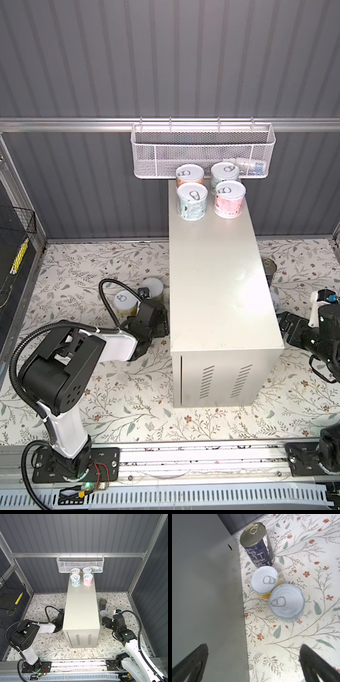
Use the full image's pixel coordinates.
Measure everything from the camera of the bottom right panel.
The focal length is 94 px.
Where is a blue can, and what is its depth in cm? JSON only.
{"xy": [257, 544], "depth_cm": 23.7}
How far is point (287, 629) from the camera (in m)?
0.240
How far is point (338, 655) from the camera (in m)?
0.188
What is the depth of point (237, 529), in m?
0.500
